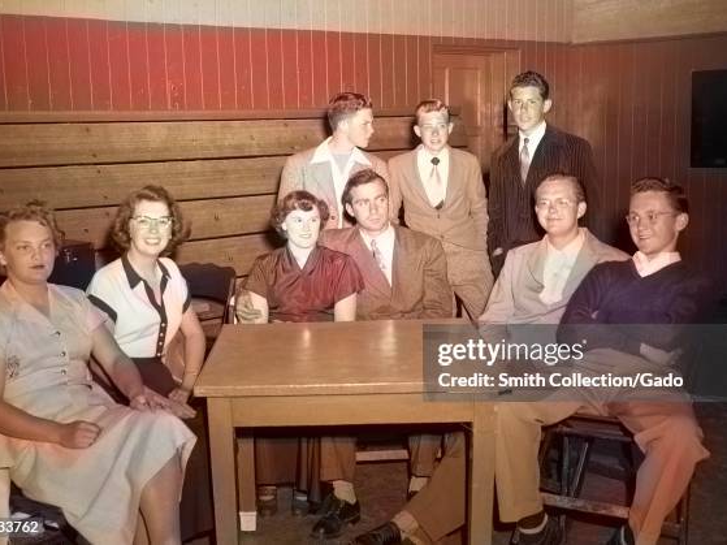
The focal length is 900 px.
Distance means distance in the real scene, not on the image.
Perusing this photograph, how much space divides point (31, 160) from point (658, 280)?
3665 mm

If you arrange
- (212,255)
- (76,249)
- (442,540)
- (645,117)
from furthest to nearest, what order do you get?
(645,117) → (212,255) → (76,249) → (442,540)

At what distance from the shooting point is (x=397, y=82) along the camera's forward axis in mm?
7149

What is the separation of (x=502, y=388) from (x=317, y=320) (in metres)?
1.19

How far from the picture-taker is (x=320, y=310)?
3.94m

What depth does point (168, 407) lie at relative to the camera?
3.35 m

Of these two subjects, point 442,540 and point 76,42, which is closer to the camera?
point 442,540

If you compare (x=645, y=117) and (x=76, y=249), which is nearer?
(x=76, y=249)

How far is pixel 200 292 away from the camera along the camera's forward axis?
14.5 feet

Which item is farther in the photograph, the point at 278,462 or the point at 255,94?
the point at 255,94

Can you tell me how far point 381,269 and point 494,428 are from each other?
1253mm

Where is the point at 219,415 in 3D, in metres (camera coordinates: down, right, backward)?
(0.46, -0.46, -2.86)

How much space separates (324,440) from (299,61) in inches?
138

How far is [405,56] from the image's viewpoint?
7177 mm

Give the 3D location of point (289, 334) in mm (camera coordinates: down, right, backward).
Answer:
(235, -280, -3377)

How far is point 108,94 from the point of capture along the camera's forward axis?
5.63 m

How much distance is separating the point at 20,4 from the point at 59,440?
329 cm

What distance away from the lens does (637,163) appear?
807cm

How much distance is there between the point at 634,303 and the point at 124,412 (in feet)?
6.52

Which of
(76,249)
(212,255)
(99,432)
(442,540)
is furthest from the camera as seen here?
(212,255)

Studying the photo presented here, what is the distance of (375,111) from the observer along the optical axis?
7037 mm

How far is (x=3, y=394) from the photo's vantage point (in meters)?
2.98

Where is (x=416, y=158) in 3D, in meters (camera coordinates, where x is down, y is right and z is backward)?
(-0.62, 0.29, -4.90)
